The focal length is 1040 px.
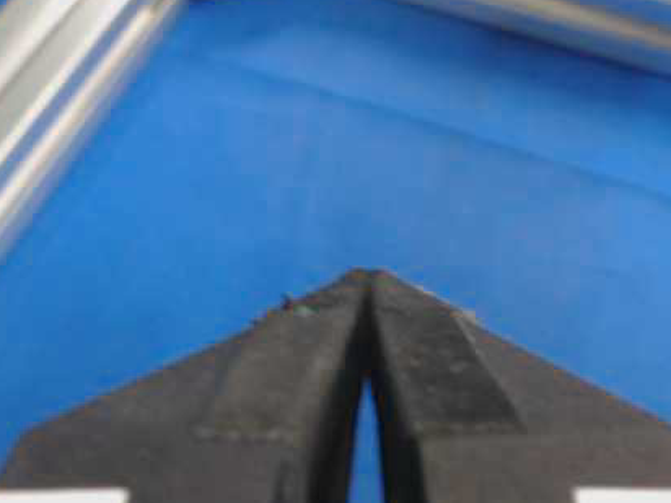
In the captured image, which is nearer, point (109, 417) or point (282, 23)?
point (109, 417)

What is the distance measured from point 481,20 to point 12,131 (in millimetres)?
151

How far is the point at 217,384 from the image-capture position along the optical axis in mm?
92

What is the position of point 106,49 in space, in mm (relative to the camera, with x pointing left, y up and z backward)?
(67, 59, -305)

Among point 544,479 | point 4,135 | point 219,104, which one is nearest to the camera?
point 544,479

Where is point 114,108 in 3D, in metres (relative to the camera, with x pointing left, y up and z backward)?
(0.065, 0.042, -0.305)

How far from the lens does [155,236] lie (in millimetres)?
276

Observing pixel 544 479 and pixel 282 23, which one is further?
pixel 282 23

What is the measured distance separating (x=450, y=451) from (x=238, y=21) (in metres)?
0.275

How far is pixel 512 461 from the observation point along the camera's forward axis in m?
0.072

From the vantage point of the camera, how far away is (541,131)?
30.5 centimetres

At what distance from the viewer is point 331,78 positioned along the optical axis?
1.035ft

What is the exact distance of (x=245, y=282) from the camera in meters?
0.267

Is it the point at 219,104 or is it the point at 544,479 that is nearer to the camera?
the point at 544,479

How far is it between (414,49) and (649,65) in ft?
0.240

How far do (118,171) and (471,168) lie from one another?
99mm

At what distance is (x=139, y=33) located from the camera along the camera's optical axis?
1.040 feet

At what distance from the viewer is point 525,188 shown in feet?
0.955

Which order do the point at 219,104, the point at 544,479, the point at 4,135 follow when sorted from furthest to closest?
1. the point at 219,104
2. the point at 4,135
3. the point at 544,479

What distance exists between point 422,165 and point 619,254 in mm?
60

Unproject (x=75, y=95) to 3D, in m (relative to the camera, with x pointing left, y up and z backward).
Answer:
(0.073, 0.044, -0.294)

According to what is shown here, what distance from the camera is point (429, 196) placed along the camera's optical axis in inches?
11.34
